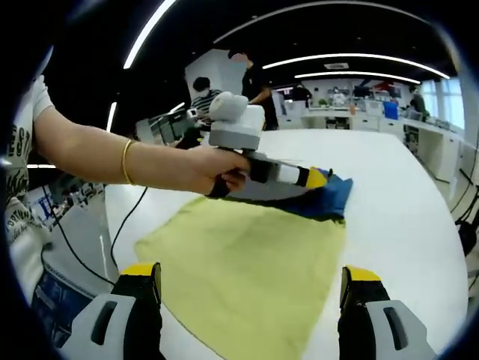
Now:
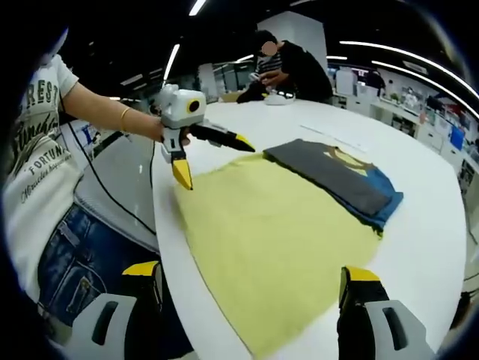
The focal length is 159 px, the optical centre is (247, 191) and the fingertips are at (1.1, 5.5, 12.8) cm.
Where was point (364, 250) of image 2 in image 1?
[331, 243]
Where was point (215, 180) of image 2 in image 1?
[168, 231]
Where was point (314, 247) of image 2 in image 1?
[280, 260]
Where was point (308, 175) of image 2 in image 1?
[255, 199]
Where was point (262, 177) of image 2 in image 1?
[212, 214]
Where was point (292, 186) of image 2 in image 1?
[241, 214]
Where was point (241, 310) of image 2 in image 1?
[231, 343]
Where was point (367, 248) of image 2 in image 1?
[334, 240]
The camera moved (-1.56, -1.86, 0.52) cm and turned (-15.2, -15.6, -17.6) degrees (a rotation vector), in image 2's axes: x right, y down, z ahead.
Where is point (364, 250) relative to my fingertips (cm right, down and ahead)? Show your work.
In image 1: (331, 243)
Lens distortion: too large to triangulate
Depth by eye ≈ 16.8 cm
Right of the camera ≈ 16.6 cm
Down from the camera ≈ 8.4 cm
Offset = (right, down, depth) − fingertips = (16.6, 8.4, 16.8) − (1.1, 5.5, 12.8) = (15.5, 2.9, 4.0) cm
Would closing now pinch that exact spot? no
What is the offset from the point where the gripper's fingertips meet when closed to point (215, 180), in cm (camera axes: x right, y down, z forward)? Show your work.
In image 1: (168, 231)
Lens distortion: too large to triangulate
Depth by eye ≈ 34.8 cm
Right of the camera = (x − centre x) × depth / focal length = (215 − 247) × 34.8 / 159 = -7.0 cm
Down from the camera = (y − centre y) × depth / focal length = (180 − 191) × 34.8 / 159 = -2.4 cm
Offset = (right, down, depth) − fingertips = (-7.0, -2.4, 34.8) − (1.1, 5.5, 12.8) = (-8.1, -7.9, 22.0) cm
Would closing now pinch that exact spot? no
